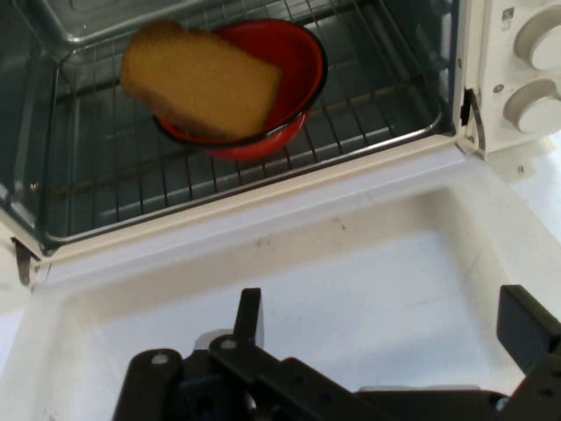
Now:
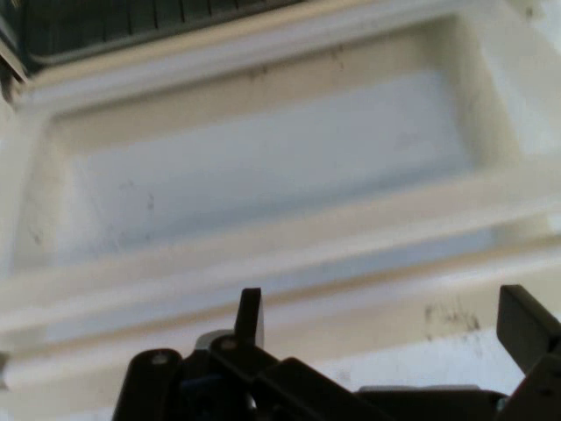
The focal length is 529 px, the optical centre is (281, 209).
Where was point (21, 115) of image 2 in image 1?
[38, 295]
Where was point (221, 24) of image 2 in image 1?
[227, 198]
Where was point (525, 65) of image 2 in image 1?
[520, 242]
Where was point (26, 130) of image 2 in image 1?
[41, 311]
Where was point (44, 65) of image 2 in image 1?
[60, 243]
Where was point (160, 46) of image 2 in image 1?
[170, 220]
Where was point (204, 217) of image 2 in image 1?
hidden
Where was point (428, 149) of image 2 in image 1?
[434, 318]
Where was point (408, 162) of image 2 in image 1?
[415, 332]
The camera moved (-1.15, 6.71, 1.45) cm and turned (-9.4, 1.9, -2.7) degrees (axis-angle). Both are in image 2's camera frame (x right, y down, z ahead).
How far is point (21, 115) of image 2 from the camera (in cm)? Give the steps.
Match in image 1: (38, 295)
Lens distortion: small
Corrected for the turn = (38, 295) rotated by (9.4, -1.9, 2.7) degrees = (18, 196)
Parallax in y = 196 − 115 = 81 px
Pixels from centre = 196 − 209 = -13 px
Depth = (focal length × move down − pixels from centre × move ahead) ÷ parallax = (529 × 6.71 − (-13) × 1.45) ÷ 81 = (3549.59 − (-18.85)) ÷ 81 = 3568.44 ÷ 81 = 44.1 cm
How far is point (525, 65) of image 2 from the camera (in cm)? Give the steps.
Match in image 1: (520, 242)
Lens distortion: small
Corrected for the turn = (520, 242) rotated by (9.4, -1.9, 2.7) degrees = (500, 166)
Parallax in y = 166 − 65 = 101 px
Pixels from centre = 166 − 209 = -43 px
Depth = (focal length × move down − pixels from centre × move ahead) ÷ parallax = (529 × 6.71 − (-43) × 1.45) ÷ 101 = (3549.59 − (-62.35)) ÷ 101 = 3611.94 ÷ 101 = 35.8 cm
